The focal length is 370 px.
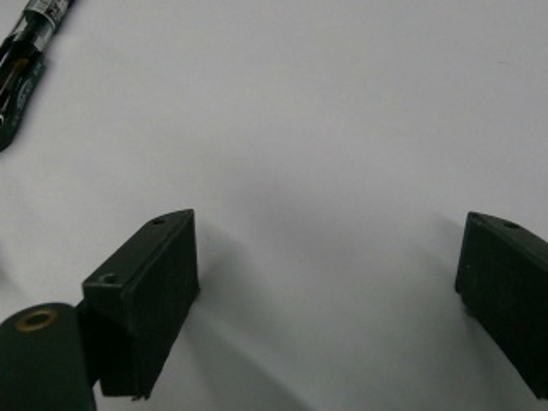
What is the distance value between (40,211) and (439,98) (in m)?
0.135

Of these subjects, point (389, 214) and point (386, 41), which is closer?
point (389, 214)

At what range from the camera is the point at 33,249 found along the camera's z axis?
98 mm

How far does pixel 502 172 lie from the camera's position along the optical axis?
11.7 cm

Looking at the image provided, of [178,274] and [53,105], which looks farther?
[53,105]

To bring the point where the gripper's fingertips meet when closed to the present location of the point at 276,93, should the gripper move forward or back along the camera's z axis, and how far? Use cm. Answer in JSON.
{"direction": "forward", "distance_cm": 2.7}

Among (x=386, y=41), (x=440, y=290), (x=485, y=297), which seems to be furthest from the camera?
(x=386, y=41)

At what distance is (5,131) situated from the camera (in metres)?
0.128

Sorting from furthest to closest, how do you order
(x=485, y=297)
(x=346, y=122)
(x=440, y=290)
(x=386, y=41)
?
(x=386, y=41)
(x=346, y=122)
(x=440, y=290)
(x=485, y=297)

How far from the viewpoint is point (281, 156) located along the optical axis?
0.124 m

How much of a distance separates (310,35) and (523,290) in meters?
0.128

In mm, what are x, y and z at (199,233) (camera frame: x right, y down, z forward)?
(-22, 8, 111)

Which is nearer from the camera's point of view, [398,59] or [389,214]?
[389,214]

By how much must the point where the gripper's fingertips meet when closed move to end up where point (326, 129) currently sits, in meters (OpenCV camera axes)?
(0.004, -0.033, 0.017)

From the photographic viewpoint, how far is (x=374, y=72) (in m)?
0.142

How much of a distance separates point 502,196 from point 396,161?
33 millimetres

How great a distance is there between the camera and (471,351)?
0.284ft

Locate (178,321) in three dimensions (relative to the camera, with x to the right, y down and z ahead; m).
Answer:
(-0.020, 0.024, 0.079)

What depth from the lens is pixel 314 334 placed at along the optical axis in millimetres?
95

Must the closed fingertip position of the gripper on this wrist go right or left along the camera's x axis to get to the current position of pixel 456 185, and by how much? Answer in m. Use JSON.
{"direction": "right", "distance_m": 0.040}

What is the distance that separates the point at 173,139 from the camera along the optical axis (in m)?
0.124

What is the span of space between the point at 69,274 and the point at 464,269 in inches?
3.74

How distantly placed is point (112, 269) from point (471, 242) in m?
0.073

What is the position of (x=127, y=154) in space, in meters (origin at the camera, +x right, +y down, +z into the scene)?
(-0.044, -0.015, 0.114)

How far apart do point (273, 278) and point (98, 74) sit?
10.8 cm

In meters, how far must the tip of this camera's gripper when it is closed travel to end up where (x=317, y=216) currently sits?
0.003

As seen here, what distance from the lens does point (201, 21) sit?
162 mm
